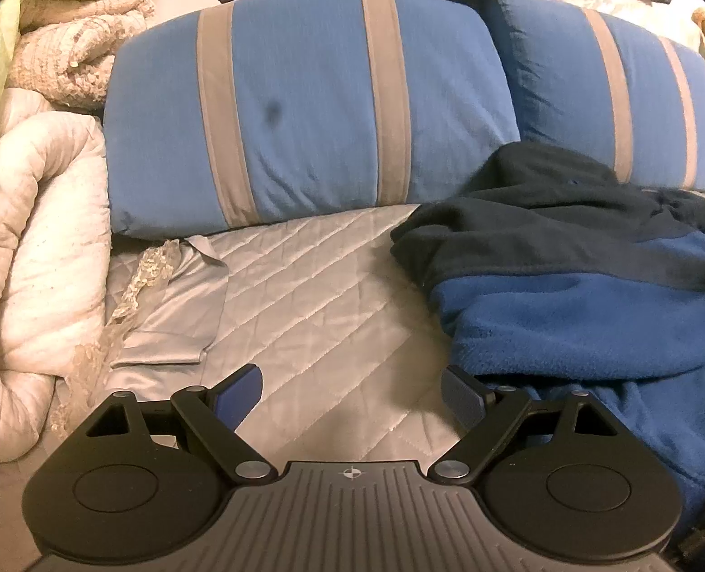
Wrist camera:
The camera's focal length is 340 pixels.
Estimate the camera's range to the quilted bedspread at 310,309. Answer: Close to 11.3 inches.
What's the camera's distance to the blue fleece jacket at 558,309? Answer: I'd estimate 7.8 inches.
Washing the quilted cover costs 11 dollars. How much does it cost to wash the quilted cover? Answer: It costs 11 dollars to wash the quilted cover.
So how far is the spot at pixel 448,77 from the blue fleece jacket at 558,309? Answer: I'd say 12.3 inches.
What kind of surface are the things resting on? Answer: They are resting on a light grey-beige quilted cover with diagonal stitching, which looks like a bed or sofa.
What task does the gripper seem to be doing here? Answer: Picking up or folding clothing
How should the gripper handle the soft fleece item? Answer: Pinch a fold of the fabric gently and lift it slowly so it doesn't snag or drag other things along.
